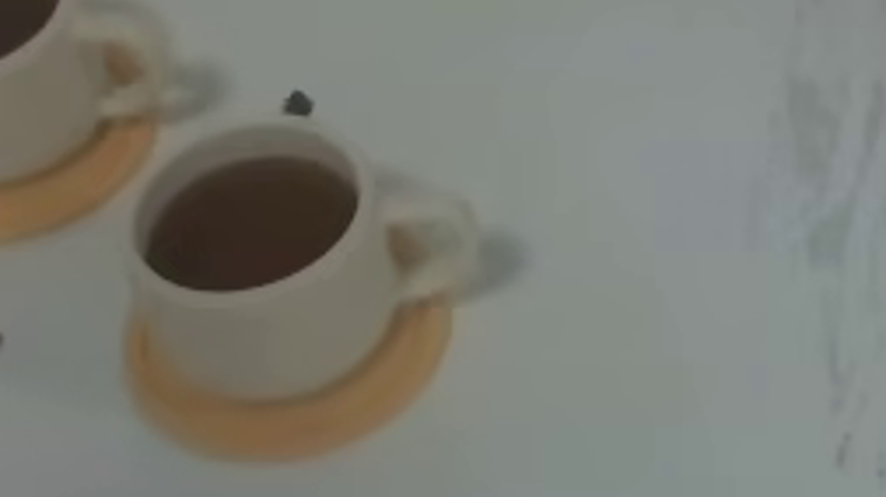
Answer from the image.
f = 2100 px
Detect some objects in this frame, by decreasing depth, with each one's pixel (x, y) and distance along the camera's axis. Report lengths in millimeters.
- orange round coaster: [418, 337]; 463 mm
- white coffee cup: [295, 337]; 436 mm

